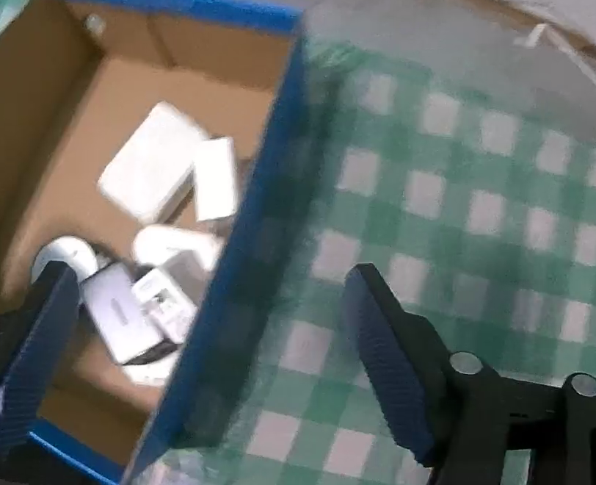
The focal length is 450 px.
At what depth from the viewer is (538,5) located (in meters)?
0.75

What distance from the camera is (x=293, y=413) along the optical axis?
0.32 metres

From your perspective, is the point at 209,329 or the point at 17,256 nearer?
the point at 209,329

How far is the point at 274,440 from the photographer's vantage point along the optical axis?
31.0cm

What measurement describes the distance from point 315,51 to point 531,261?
0.26 meters

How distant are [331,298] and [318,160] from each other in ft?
0.34

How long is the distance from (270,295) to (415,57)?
2.160 ft

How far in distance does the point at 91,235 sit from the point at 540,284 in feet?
1.25

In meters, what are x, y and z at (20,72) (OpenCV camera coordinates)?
(-0.222, -0.133, 0.297)

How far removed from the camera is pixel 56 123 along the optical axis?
0.36 m

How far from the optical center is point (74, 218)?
344 mm

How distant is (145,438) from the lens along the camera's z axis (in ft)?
0.68

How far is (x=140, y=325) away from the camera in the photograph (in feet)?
0.88

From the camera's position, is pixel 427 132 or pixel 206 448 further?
pixel 427 132

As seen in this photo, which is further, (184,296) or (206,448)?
(206,448)

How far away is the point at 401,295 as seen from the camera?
34.3cm

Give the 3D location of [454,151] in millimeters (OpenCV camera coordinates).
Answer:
(133, -70, 360)
